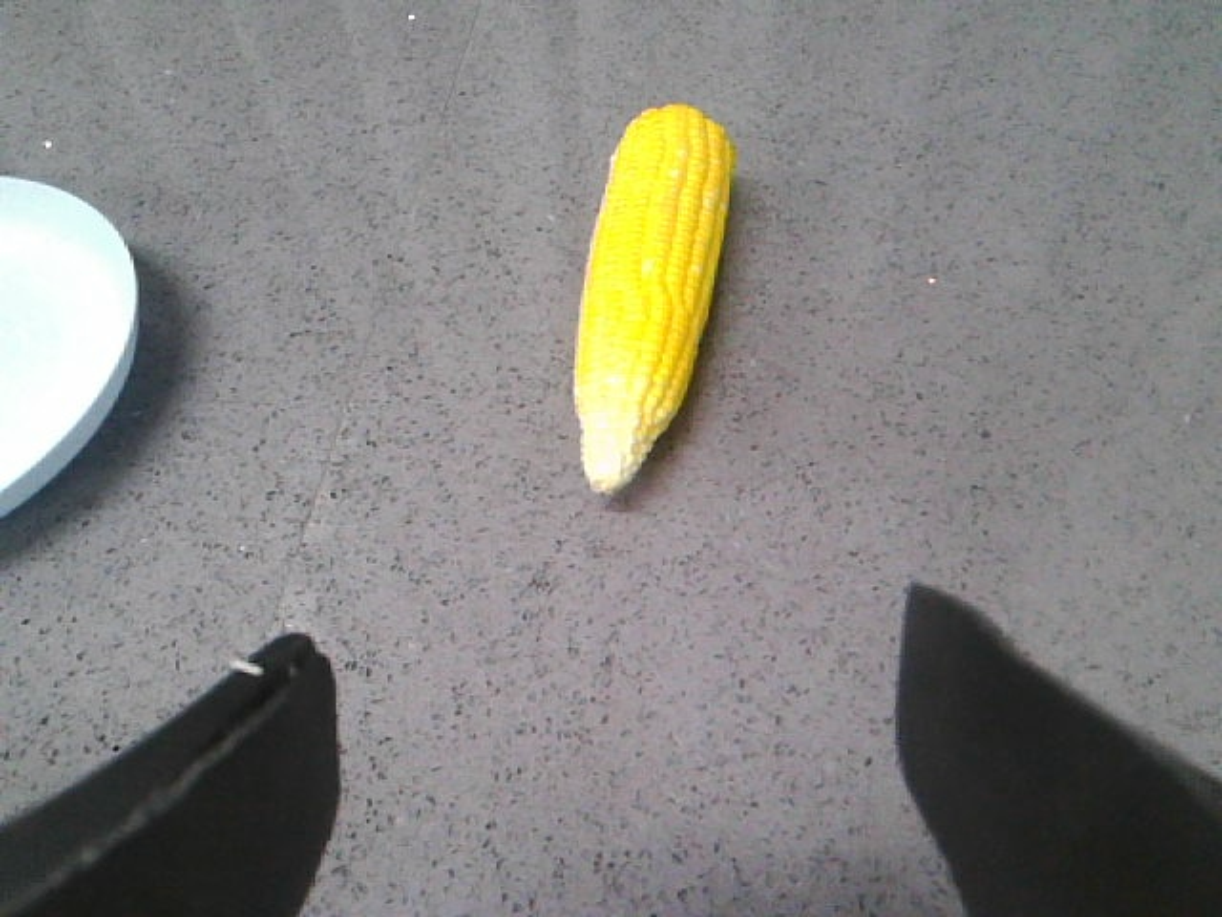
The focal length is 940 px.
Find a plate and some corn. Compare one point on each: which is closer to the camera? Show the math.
Plate: at (65, 262), depth ≈ 40.2 cm
Corn: at (659, 228), depth ≈ 34.9 cm
Compare the depths: 34.9 < 40.2
Closer: corn
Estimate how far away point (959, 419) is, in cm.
34.6
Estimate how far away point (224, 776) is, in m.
0.09
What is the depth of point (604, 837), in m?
0.26
